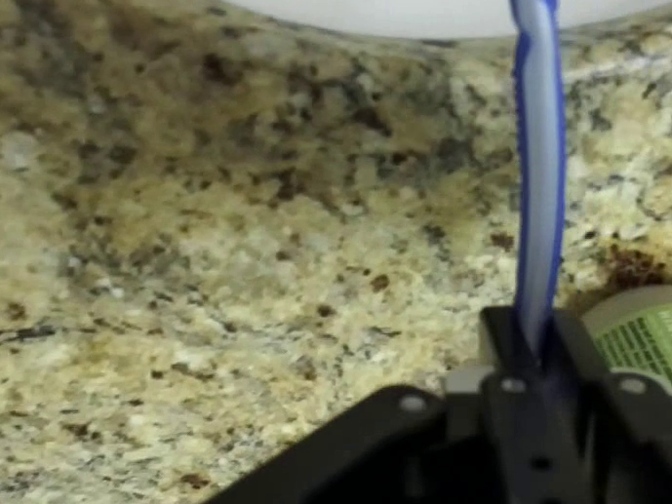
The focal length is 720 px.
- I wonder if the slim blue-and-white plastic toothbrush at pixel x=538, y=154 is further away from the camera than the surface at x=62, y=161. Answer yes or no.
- No.
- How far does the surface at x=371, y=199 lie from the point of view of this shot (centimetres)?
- 20.6 centimetres, roughly.
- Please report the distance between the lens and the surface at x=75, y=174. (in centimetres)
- Roughly 19.9 centimetres.
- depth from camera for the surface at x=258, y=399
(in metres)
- Looks like 0.255 metres.
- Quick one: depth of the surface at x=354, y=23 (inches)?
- 7.5 inches, roughly.
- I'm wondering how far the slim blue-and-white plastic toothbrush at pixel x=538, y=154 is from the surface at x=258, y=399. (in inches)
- I get 6.0 inches.
